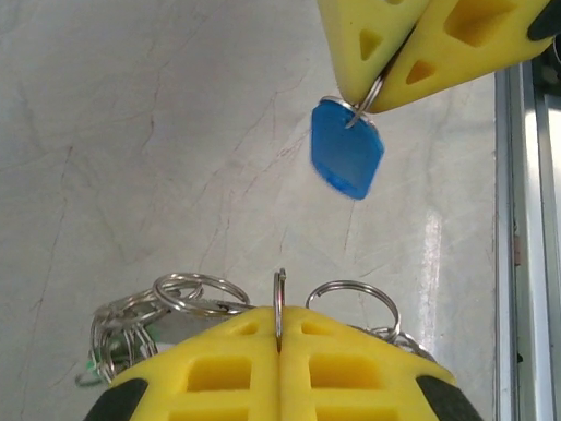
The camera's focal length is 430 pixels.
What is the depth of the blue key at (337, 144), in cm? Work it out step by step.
Real size ≈ 1.7 cm
Endpoints: (311, 131), (378, 164)
Apparent size = √((378 - 311)² + (164 - 131)²) = 75 px
Distance from the camera = focal length · real size / apparent size = 430 · 1.7 / 75 = 9.7 cm
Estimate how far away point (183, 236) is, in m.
0.26
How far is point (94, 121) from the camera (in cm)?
28.6
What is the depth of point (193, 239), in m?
0.26
